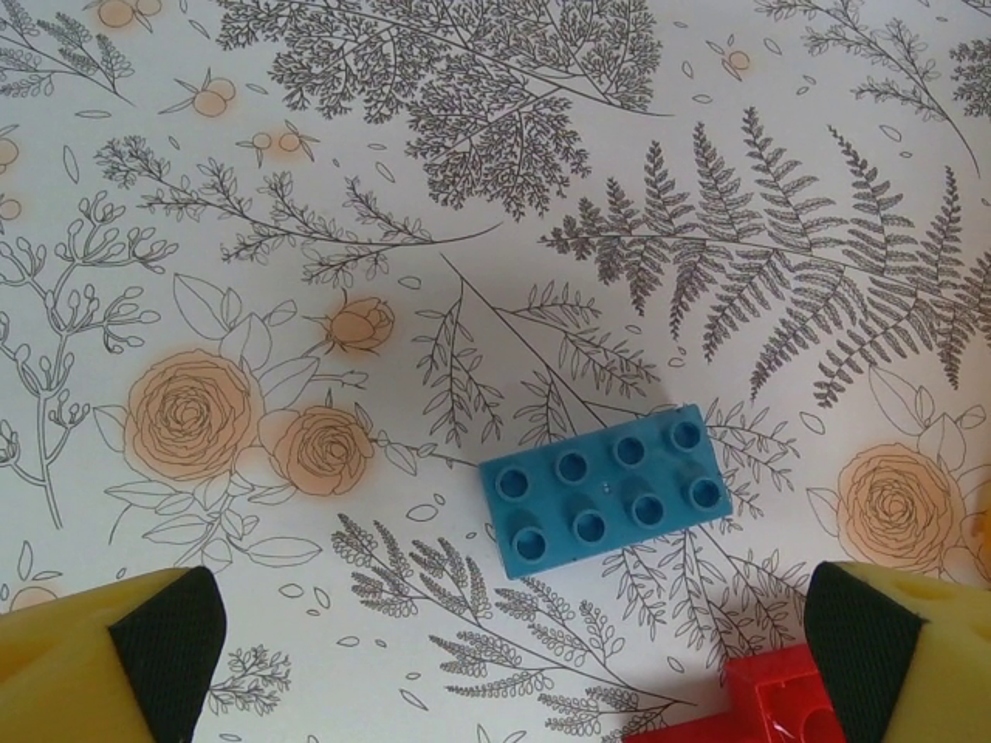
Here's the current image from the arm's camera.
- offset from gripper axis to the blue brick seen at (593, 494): right 2.3 cm and down 2.8 cm
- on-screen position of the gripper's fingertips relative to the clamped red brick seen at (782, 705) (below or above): above
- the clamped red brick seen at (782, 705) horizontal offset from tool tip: right 7.0 cm
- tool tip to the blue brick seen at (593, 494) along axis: 6.2 cm
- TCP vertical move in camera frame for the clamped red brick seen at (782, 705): down
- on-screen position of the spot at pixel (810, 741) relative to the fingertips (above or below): below
